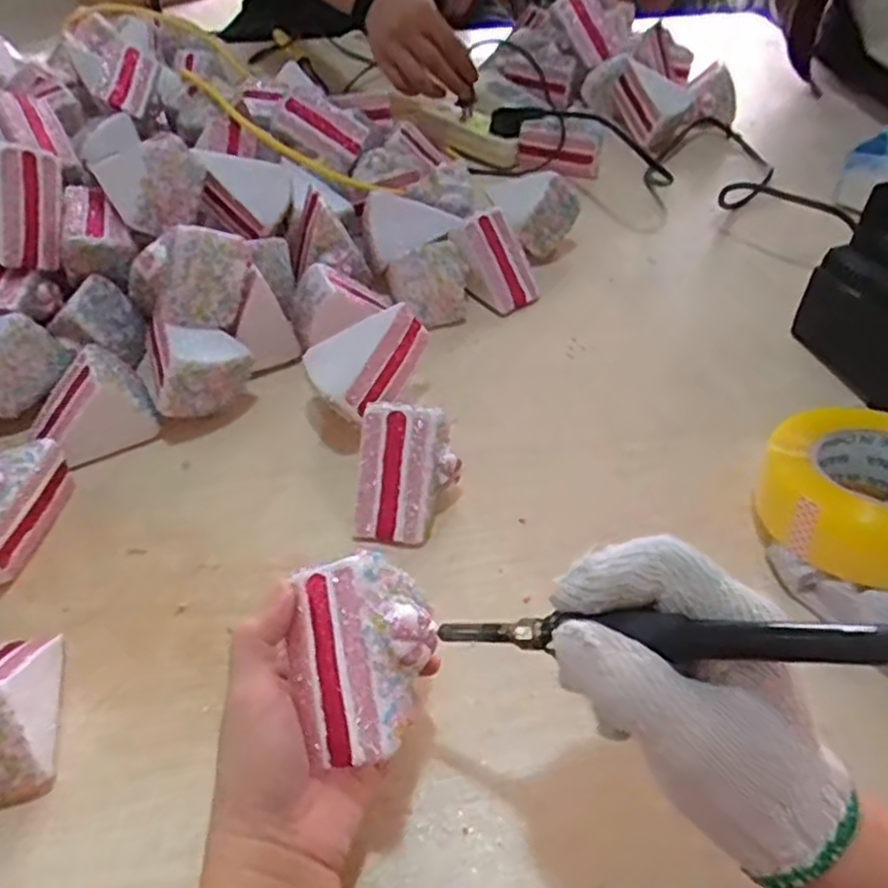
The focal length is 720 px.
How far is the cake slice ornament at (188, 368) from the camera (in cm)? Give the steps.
Edge pixels: (137, 368), (252, 368)
Real span ≈ 8.5 cm
Apparent span = 252 - 137 = 115 px
Distance = focal length · real span / apparent span = 720 · 8.5 / 115 = 53.2 cm
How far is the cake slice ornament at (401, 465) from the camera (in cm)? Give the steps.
Edge pixels: (407, 404), (407, 547)
Real span ≈ 9.3 cm
Apparent span = 547 - 404 = 143 px
Distance = focal length · real span / apparent span = 720 · 9.3 / 143 = 46.8 cm
